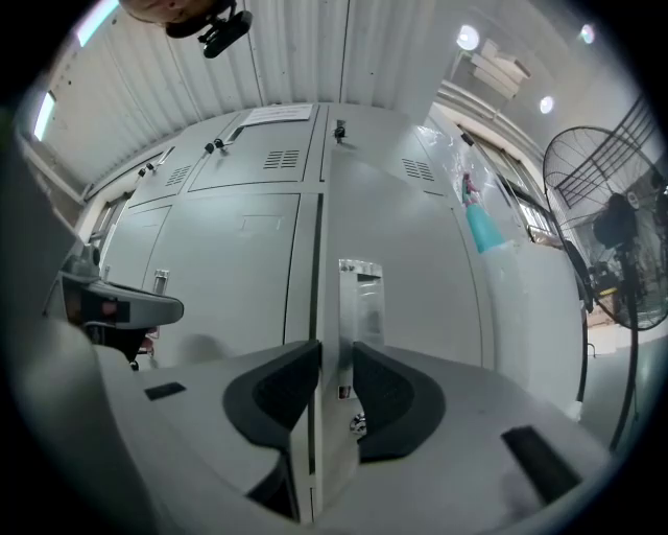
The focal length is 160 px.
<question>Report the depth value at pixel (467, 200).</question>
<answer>About 30 centimeters</answer>
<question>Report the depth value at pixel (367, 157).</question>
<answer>About 30 centimeters</answer>
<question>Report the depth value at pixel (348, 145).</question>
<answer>About 31 centimeters</answer>
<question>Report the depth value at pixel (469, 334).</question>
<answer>About 18 centimeters</answer>
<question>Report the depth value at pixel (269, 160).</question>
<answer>About 28 centimeters</answer>
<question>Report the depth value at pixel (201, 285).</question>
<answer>About 19 centimeters</answer>
